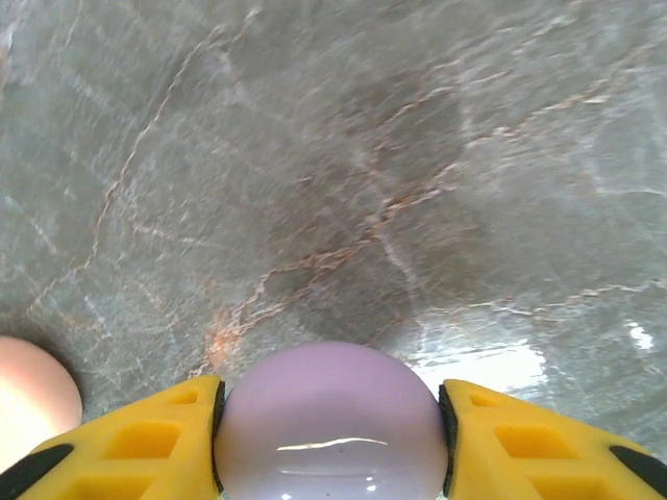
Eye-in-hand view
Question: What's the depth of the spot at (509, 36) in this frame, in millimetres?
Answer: Roughly 94 mm.

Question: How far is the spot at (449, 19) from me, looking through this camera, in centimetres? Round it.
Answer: Its depth is about 9 cm.

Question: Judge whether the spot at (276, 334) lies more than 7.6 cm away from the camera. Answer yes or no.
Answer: yes

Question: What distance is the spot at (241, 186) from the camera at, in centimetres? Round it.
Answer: Roughly 11 cm.

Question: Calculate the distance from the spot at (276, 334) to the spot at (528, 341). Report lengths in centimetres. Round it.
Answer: About 7 cm apart.

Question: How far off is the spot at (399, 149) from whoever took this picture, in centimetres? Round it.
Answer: The spot at (399, 149) sits about 10 cm away.

